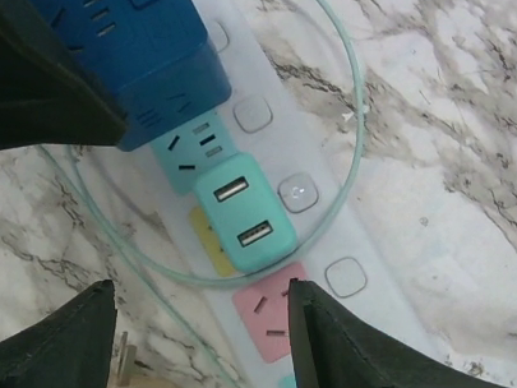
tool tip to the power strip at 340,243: 119 mm
